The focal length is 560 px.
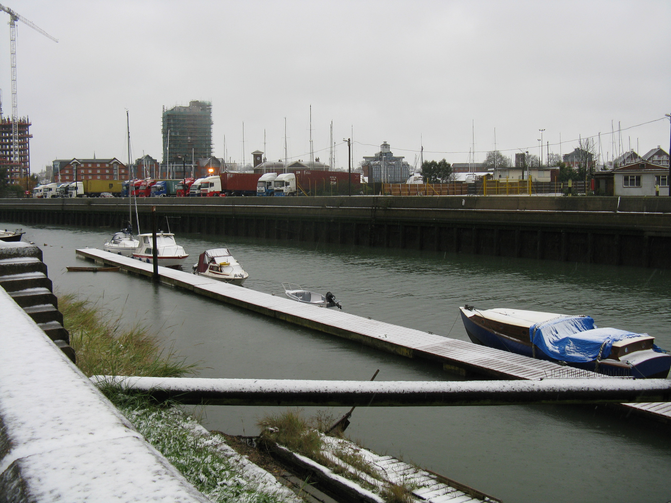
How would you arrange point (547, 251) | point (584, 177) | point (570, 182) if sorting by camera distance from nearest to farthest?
1. point (547, 251)
2. point (570, 182)
3. point (584, 177)

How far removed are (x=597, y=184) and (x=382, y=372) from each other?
39961mm

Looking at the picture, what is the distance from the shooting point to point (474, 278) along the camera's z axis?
31703mm

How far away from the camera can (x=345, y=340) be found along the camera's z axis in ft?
53.4

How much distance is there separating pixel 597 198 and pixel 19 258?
36.7 meters

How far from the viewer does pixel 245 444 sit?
7.89 meters

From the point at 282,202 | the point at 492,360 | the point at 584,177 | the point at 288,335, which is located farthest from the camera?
the point at 584,177

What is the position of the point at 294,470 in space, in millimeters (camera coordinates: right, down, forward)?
(-537, 2844, 7320)

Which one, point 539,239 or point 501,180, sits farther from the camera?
point 501,180

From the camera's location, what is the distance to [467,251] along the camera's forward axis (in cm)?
4253

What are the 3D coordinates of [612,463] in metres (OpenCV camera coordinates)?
(4.60, 3.52, 9.33)

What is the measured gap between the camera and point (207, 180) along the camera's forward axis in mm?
78062

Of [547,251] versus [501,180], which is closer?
[547,251]

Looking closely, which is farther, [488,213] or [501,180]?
[501,180]

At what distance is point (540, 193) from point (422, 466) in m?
53.8

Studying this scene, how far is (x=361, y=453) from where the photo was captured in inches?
309

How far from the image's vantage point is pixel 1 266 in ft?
20.3

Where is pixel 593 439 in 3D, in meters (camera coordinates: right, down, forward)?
(4.66, 3.41, 10.17)

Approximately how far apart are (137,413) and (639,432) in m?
9.24

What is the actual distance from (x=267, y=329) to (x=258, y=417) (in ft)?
26.4

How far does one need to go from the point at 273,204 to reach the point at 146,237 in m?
23.1

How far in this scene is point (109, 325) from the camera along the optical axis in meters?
15.8

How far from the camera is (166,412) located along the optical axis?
6.04 m
